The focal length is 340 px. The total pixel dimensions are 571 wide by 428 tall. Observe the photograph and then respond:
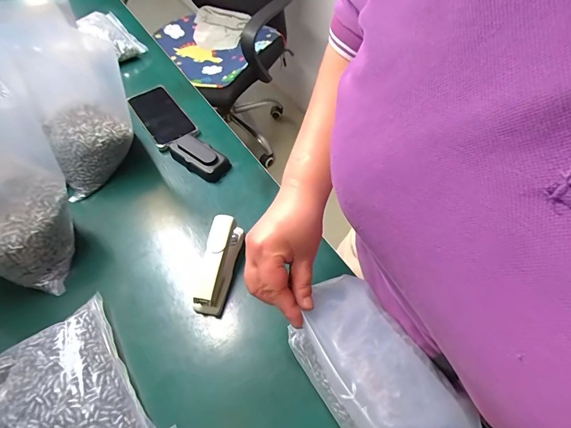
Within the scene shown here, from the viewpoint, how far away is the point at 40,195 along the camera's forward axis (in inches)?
17.24

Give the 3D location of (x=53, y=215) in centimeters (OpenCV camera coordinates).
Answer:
(-29.3, 0.1, 42.9)

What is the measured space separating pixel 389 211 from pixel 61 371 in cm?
37.3

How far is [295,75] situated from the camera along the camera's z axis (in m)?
1.613

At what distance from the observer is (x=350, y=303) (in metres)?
0.348

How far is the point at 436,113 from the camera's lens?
0.517 ft

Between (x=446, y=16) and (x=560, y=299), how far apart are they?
0.415ft

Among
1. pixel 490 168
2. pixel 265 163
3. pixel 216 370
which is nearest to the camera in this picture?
pixel 490 168

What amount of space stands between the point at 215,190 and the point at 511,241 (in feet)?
1.476

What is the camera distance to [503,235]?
143 mm

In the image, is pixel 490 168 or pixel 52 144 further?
pixel 52 144

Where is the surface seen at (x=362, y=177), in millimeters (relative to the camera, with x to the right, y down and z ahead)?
(43, -20, 189)

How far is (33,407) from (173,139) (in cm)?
40.9

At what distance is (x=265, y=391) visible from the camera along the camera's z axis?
41.2cm

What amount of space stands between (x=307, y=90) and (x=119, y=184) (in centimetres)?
135.5

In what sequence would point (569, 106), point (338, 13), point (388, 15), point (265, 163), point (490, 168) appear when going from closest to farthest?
1. point (569, 106)
2. point (490, 168)
3. point (388, 15)
4. point (338, 13)
5. point (265, 163)

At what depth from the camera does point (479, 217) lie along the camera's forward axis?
14.9 centimetres

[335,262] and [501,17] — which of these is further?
[335,262]

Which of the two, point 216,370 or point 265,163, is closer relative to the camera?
point 216,370

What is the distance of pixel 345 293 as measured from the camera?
352 millimetres

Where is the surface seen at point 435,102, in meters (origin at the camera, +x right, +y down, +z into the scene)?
(0.070, -0.052, 0.158)

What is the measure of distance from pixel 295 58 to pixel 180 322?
1.412 metres

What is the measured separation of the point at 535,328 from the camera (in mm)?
136
